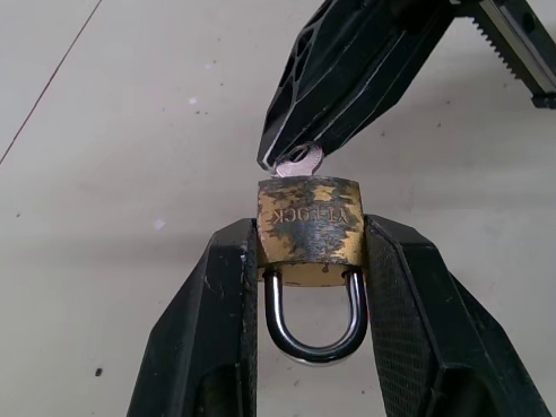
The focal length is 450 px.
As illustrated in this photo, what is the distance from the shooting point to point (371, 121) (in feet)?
0.38

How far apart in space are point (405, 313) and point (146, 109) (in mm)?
219

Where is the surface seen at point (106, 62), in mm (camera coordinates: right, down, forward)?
(-111, -95, 284)

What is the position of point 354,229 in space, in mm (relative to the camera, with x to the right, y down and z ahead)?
(16, 4, 93)

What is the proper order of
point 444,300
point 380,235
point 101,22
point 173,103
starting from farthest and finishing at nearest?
point 101,22 > point 173,103 > point 380,235 > point 444,300

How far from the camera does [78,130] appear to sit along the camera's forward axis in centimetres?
24.5

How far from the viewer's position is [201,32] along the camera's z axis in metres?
0.30

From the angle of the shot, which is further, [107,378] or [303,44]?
[107,378]

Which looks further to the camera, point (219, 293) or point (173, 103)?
point (173, 103)

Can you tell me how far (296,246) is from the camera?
89 millimetres

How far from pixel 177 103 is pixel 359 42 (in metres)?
0.17

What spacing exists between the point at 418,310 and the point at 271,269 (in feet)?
0.11

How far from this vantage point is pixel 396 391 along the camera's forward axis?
0.07m

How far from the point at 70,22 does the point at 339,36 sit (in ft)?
0.93

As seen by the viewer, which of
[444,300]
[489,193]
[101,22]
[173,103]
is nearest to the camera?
[444,300]

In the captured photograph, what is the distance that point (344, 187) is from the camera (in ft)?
0.32

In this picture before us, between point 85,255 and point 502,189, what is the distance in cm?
18.9

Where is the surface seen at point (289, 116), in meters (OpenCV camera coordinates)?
(0.003, -0.022, 0.108)

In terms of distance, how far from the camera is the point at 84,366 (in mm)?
162

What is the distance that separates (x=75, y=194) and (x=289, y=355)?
0.17 meters

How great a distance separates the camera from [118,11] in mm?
324

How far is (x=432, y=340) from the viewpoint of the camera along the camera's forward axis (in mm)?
62

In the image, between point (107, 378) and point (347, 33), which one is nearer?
point (347, 33)
